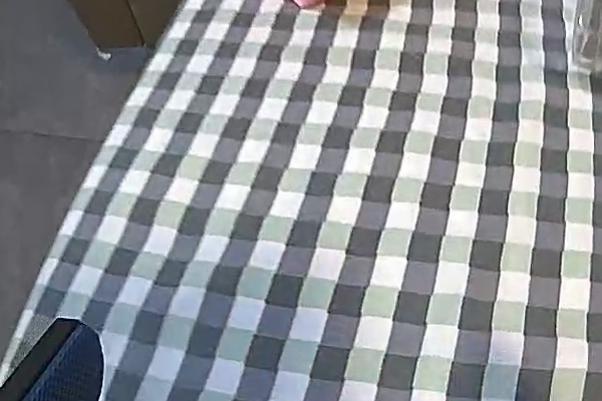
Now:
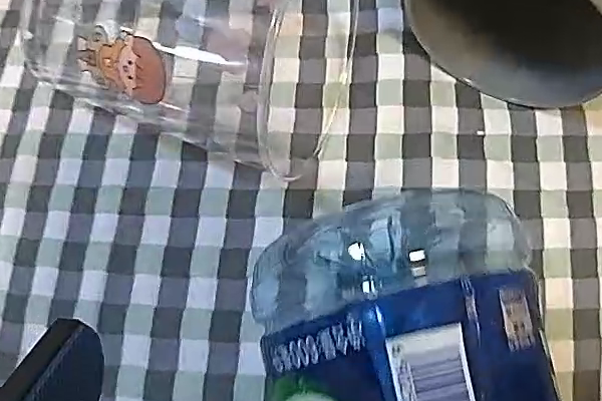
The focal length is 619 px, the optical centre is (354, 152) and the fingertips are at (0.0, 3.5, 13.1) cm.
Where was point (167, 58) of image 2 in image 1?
out of view
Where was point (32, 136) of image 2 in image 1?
[532, 105]
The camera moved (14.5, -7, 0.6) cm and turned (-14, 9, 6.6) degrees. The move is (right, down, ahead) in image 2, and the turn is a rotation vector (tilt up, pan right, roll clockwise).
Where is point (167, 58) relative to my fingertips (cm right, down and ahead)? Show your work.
Same point in image 1: out of view, so can't triangulate
Estimated depth ≈ 15.8 cm
Right of the camera ≈ -5.0 cm
Down from the camera ≈ -2.5 cm
Offset = (right, down, depth) − fingertips = (-5.0, -2.5, 15.8) − (0.0, 3.5, 13.1) = (-5.0, -6.0, 2.7) cm
Between the fingers? no
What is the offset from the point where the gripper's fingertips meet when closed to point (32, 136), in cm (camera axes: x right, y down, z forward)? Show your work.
Same point in image 1: (532, 105)
Lens distortion: too large to triangulate
Estimated depth ≈ 20.9 cm
Right of the camera ≈ -12.0 cm
Down from the camera ≈ -0.6 cm
Offset = (right, down, depth) − fingertips = (-12.0, -0.6, 20.9) − (0.0, 3.5, 13.1) = (-12.0, -4.1, 7.8) cm
Between the fingers? no
